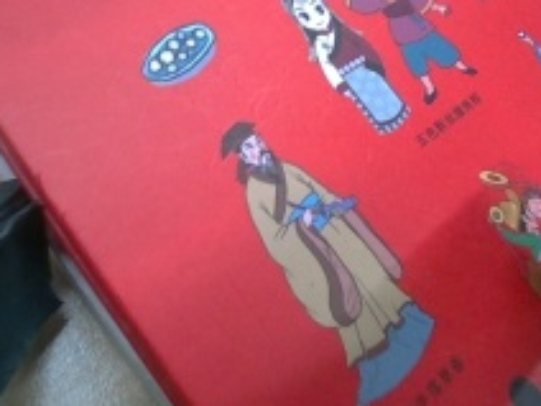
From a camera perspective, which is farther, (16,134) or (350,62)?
(350,62)

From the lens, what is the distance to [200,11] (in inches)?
3.56

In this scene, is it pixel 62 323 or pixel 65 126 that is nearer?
pixel 65 126

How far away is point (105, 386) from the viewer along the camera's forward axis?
0.320 ft

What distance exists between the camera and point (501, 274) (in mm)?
91

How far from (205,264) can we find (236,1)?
4.6 centimetres

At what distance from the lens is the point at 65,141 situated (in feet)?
0.252

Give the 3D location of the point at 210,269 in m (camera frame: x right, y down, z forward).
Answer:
(-0.008, 0.009, 0.078)

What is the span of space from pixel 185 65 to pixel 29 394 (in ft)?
0.201

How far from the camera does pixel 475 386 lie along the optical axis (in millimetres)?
84

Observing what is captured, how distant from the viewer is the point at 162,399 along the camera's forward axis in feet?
0.315

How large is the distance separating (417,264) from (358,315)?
0.013 m

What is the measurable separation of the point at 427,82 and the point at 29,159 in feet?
0.225

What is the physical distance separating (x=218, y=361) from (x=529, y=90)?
78 millimetres

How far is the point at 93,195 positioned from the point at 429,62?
0.213ft

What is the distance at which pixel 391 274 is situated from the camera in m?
0.085

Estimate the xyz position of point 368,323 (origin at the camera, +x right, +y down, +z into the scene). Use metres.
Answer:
(0.014, 0.017, 0.082)

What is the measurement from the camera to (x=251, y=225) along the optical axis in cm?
8.1

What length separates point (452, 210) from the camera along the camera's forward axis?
9.3cm

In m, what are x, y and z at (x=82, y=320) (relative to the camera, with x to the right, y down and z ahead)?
(-0.034, 0.021, 0.099)
